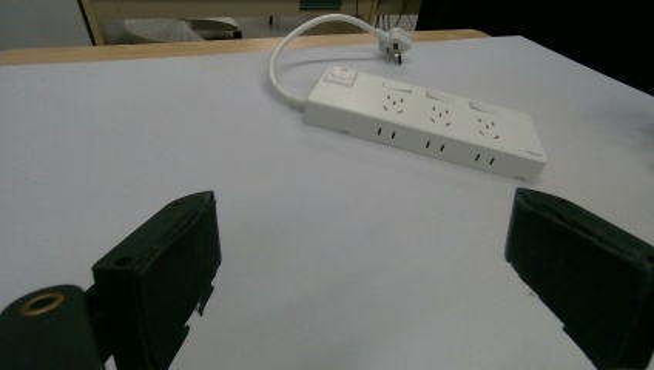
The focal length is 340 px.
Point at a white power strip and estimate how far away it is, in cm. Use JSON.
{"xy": [480, 134], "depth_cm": 29.4}
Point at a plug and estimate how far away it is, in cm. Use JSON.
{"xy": [395, 42], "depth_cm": 43.2}
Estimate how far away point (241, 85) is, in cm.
35.1
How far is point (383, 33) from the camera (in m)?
0.430
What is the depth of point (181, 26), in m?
1.717
